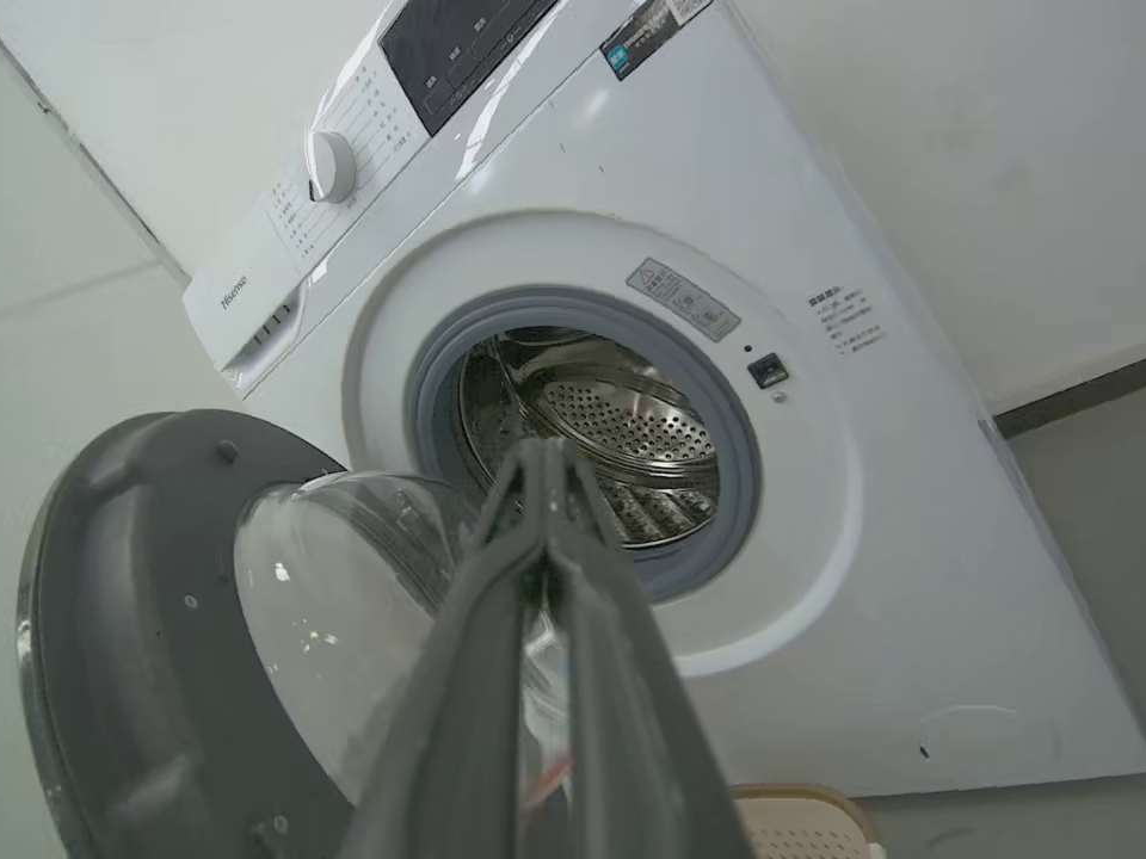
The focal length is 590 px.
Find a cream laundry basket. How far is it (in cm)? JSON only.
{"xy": [806, 824], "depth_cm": 52.7}
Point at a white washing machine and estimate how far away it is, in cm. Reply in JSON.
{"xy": [556, 248], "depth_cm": 44.9}
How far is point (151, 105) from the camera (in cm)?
116.8
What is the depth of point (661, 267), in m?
0.424
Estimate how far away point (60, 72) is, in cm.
121.1
